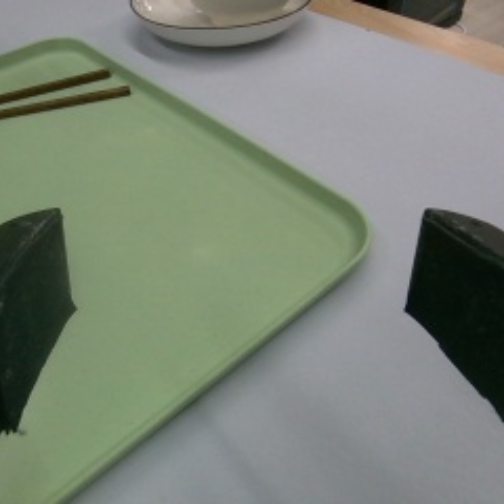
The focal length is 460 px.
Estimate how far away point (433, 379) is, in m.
0.198
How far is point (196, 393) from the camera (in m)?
0.192
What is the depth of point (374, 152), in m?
0.309
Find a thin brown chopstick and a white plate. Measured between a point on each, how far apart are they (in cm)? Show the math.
Thin brown chopstick: at (93, 76), depth ~ 39.4 cm
White plate: at (234, 32), depth ~ 40.3 cm
Difference across the image ~ 12.9 cm
Depth difference = 40.3 - 39.4 = 0.9 cm
Total distance = sqrt(difference across the image**2 + depth difference**2) = sqrt(12.9**2 + 0.9**2) = 12.9 cm
